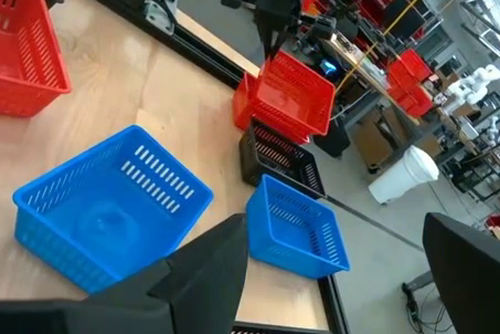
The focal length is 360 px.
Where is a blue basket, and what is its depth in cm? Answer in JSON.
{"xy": [113, 208], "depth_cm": 35.6}
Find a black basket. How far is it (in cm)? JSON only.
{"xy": [274, 157], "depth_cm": 64.5}
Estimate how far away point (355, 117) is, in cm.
340.4
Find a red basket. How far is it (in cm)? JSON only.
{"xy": [286, 97], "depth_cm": 72.0}
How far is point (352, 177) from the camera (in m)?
3.317
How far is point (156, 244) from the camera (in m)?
0.366
